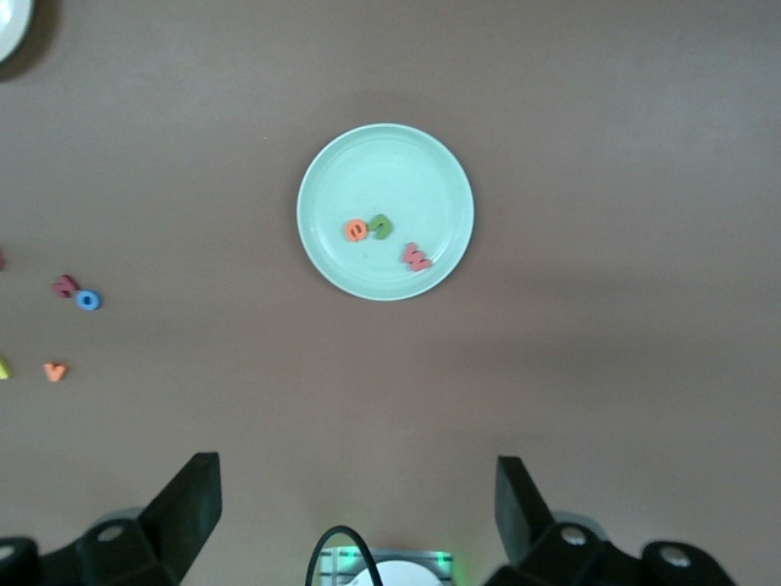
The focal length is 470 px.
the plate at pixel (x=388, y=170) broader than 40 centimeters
no
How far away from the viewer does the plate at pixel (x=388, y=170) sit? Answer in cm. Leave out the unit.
53.5
